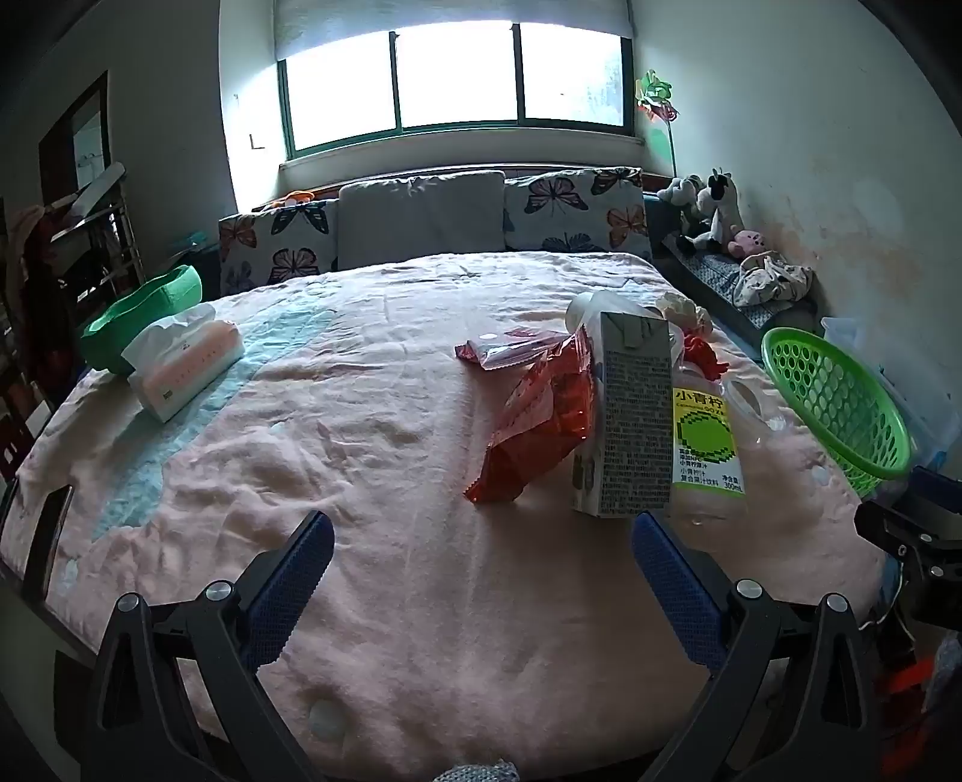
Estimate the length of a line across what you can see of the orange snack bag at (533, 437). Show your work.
Real span ≈ 11.0 cm
Endpoints: (489, 501), (590, 355)
Apparent span = sqrt((590 - 489)^2 + (501 - 355)^2) = 178 px
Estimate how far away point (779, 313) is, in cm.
79.6
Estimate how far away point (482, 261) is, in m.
0.60
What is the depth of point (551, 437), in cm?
19.3
